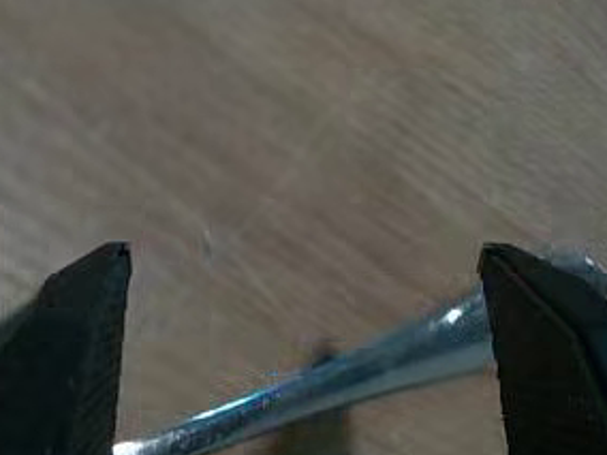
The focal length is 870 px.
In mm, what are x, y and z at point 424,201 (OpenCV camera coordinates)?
(19, -4, 141)

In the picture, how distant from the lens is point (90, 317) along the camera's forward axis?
0.09 metres

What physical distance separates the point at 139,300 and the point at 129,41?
36mm

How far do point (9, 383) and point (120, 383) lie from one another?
32 mm

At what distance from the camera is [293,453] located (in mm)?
119

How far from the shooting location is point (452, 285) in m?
0.14

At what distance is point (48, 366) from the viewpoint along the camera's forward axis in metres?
0.08

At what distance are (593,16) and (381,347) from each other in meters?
0.09

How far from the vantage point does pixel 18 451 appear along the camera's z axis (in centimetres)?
7.0

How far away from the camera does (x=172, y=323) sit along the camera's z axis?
0.11 metres

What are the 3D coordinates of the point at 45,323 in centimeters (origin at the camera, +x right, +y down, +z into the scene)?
(-2.6, 1.0, 8.6)

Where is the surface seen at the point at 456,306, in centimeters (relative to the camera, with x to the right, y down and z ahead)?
(2.3, 1.2, 13.6)

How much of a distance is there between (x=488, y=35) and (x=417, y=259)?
0.05 m

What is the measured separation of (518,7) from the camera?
0.16 metres

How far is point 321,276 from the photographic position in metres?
0.13

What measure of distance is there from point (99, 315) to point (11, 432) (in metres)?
0.02

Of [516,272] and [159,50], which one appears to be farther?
[159,50]

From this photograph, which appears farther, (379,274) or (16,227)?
(379,274)

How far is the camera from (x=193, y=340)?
11.5cm

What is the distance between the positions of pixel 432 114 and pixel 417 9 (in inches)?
0.74
